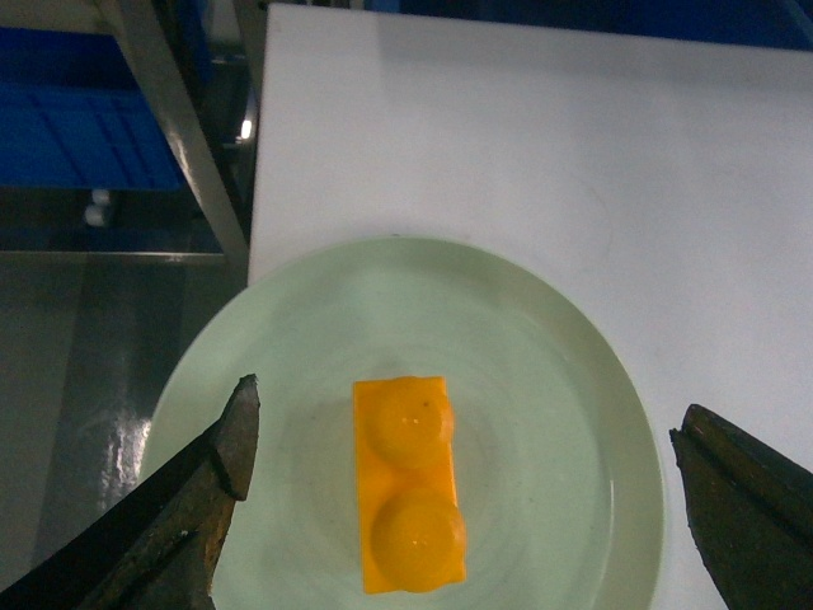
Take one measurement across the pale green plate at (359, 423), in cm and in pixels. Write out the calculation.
Real size ≈ 17.8 cm
Opposite edges: (154, 423), (647, 423)
Size in the image = 647 − 154 = 493 px
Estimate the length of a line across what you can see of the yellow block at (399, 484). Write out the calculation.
Real size ≈ 2.8 cm
Opposite edges: (357, 487), (453, 482)
Size in the image = √((453 − 357)² + (487 − 482)²) = 96 px
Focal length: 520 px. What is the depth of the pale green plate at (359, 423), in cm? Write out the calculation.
Distance from the camera = focal length × real size ÷ size in the image = 520 × 17.8 ÷ 493 = 18.8 cm
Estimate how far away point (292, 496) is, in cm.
18.6
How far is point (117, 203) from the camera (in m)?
0.73
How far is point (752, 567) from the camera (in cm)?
8.3
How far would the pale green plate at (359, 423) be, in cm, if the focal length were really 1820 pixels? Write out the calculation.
Distance from the camera = focal length × real size ÷ size in the image = 1820 × 17.8 ÷ 493 = 65.7 cm
